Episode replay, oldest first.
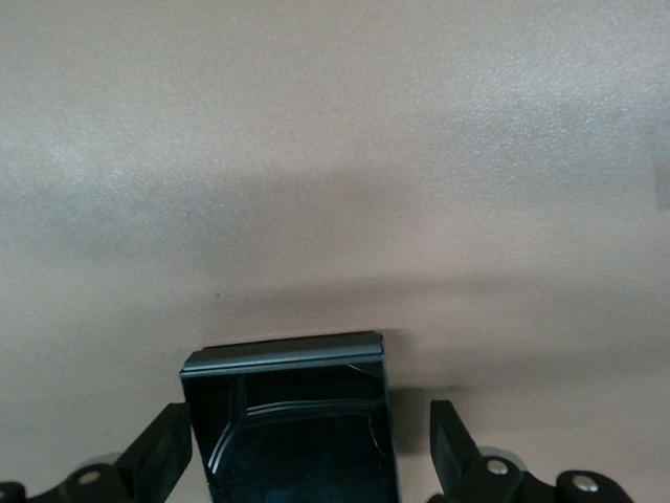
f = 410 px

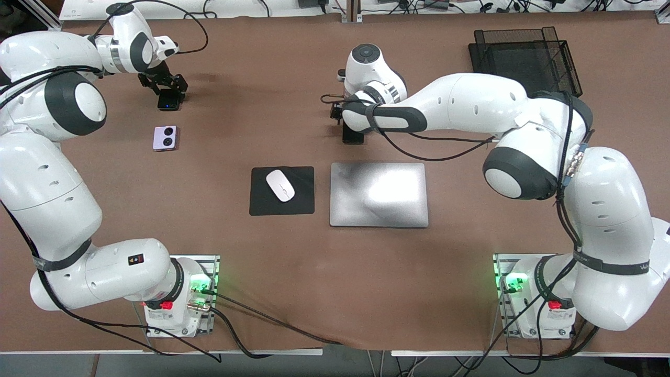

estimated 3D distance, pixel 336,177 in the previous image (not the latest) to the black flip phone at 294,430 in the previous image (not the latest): 9 cm
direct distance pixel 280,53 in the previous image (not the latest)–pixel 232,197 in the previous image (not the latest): 5 cm
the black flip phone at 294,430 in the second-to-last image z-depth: 14 cm
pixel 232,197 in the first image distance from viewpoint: 14 cm
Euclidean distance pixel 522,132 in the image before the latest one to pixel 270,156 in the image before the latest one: 8 cm
